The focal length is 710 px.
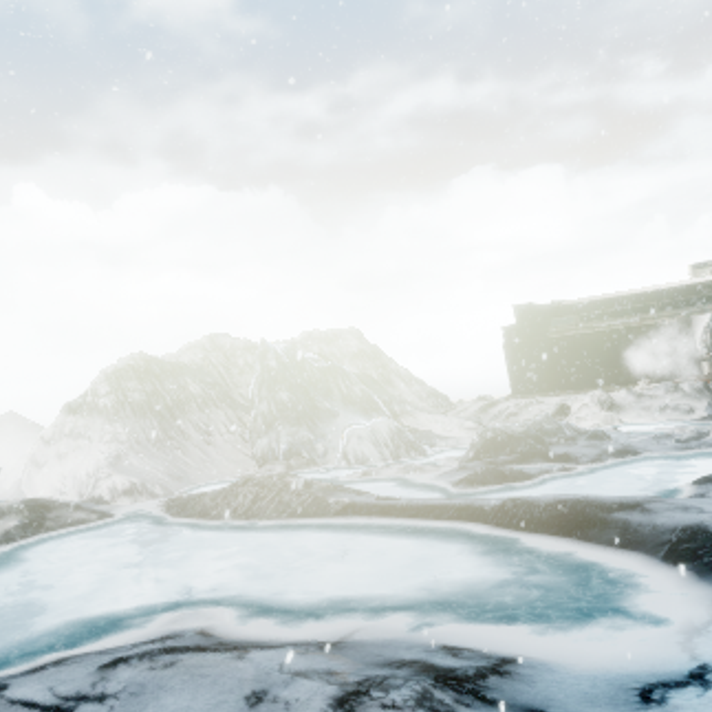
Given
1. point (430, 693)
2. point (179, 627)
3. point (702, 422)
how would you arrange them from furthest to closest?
point (702, 422), point (179, 627), point (430, 693)

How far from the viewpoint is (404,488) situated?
19991 millimetres

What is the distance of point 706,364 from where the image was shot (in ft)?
111

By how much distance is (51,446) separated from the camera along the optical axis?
82.8ft

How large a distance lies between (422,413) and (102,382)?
1446 centimetres

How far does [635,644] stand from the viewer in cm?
819

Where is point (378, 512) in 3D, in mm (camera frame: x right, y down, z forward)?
(314, 3387, 15956)

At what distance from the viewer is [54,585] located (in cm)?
1336

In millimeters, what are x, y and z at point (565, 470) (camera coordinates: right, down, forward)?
(5058, 2861, 19341)

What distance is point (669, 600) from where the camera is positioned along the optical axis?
9.49 metres

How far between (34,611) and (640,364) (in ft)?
97.6

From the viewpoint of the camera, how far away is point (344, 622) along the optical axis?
9.52 m

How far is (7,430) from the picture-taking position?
52641mm

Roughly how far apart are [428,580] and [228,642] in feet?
13.2

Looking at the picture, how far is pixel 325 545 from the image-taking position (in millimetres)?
14757

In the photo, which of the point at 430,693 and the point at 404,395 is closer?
the point at 430,693

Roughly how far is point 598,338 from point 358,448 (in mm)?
16028

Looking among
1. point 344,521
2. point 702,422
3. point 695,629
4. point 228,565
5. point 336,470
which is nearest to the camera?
point 695,629

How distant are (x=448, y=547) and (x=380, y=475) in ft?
27.6

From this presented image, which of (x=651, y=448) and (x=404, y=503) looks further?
(x=651, y=448)

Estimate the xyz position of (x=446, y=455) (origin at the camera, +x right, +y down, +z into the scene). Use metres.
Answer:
(2.96, 3.54, 26.71)

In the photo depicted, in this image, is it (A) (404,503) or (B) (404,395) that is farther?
(B) (404,395)

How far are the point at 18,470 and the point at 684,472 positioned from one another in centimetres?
2333
